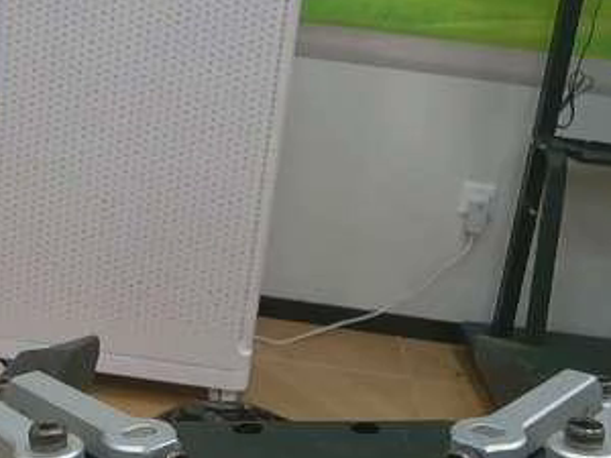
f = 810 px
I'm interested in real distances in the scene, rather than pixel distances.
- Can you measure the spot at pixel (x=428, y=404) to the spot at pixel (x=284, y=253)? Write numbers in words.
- Fifty-three centimetres.
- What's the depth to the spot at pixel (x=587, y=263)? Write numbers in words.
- Two hundred eleven centimetres.
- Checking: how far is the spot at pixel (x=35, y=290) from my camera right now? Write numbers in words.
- One hundred fifty-six centimetres.
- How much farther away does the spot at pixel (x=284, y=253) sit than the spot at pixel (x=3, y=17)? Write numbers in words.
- Sixty-nine centimetres.
